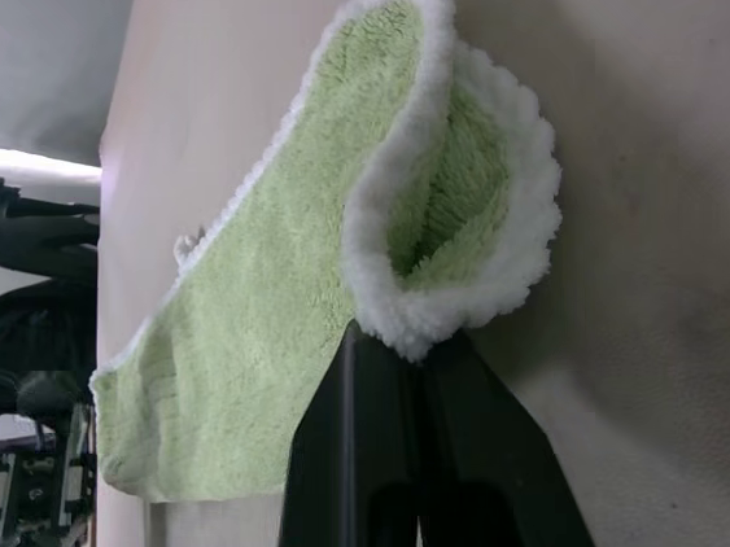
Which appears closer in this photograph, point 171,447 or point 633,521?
point 633,521

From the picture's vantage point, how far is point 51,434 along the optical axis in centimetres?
30.6

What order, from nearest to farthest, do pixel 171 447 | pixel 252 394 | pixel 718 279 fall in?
pixel 718 279
pixel 252 394
pixel 171 447

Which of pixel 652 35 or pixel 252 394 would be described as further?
pixel 252 394

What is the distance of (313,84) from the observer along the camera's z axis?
14.0cm

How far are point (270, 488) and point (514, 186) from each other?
0.123 metres

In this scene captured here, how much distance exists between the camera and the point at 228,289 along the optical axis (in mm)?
195

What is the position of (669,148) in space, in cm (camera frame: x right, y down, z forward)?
(4.8, -2.0, 8.3)

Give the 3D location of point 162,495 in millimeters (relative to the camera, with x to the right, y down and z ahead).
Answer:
(-110, 121, 273)

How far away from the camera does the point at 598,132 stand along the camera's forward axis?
0.091 metres

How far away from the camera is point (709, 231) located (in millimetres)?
78

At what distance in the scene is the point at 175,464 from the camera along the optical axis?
240 mm

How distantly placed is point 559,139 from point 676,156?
0.018m

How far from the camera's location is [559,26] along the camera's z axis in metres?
0.098

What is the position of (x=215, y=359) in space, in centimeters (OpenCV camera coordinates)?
(-6.1, 3.5, 20.6)

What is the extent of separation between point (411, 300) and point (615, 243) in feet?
0.129

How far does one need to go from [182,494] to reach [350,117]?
7.56 inches

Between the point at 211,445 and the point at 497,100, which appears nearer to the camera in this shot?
the point at 497,100

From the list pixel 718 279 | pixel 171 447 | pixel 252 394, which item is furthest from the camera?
pixel 171 447

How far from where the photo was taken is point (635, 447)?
0.087 m

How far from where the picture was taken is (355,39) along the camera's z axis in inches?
4.96

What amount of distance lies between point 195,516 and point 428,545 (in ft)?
0.845
